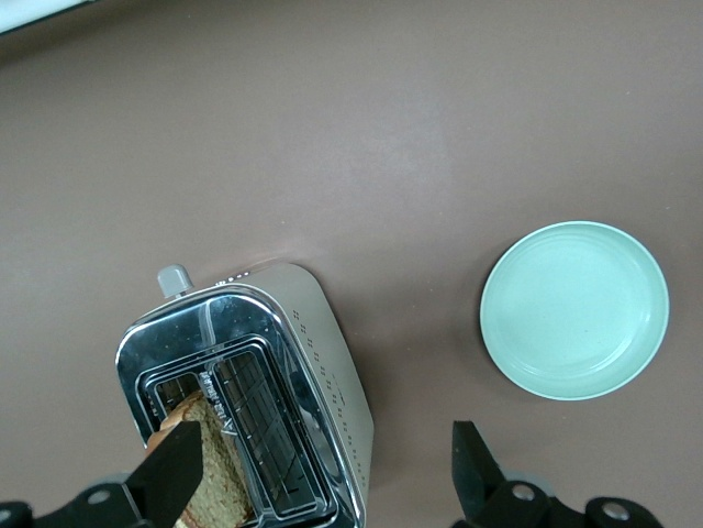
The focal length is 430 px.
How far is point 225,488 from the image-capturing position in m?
0.342

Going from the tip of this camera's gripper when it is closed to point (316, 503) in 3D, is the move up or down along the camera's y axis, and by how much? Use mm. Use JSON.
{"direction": "down", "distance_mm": 127}

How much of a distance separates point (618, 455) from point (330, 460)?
0.377 metres

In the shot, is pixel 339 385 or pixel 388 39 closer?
pixel 339 385

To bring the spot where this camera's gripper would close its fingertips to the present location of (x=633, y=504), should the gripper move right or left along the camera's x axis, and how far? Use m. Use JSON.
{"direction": "right", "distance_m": 0.074}

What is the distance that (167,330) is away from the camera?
32.7 cm

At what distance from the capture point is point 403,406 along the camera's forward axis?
512 mm

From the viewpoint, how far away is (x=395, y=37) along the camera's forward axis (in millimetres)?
461

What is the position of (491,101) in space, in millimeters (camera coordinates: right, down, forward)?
(149, -181, 461)

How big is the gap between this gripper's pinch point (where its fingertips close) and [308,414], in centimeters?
17.4

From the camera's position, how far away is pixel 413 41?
0.459 meters

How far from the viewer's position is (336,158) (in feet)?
1.580

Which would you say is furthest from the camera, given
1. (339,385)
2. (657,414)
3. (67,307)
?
(67,307)

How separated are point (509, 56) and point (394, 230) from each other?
8.74 inches

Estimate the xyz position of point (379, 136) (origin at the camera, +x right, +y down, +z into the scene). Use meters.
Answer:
(0.027, -0.147, 0.475)

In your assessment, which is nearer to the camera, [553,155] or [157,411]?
[157,411]

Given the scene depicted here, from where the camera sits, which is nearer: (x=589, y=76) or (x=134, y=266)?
(x=589, y=76)

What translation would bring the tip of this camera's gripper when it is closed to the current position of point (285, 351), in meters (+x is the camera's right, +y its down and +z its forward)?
(-0.043, 0.001, 0.159)

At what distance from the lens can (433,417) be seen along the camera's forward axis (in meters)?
0.511

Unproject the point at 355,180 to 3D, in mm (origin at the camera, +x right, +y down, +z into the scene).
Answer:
(0, -99, 483)

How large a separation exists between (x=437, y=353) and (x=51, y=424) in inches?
20.02

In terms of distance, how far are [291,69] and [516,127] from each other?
25.7 cm

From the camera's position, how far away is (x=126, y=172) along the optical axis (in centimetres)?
50.3

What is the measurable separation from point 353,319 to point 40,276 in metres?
0.396

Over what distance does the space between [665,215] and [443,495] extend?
1.358 feet

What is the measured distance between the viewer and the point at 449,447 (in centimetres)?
51.4

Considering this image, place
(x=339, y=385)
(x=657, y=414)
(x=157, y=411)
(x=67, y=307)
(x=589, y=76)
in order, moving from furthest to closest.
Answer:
(x=67, y=307), (x=657, y=414), (x=589, y=76), (x=339, y=385), (x=157, y=411)
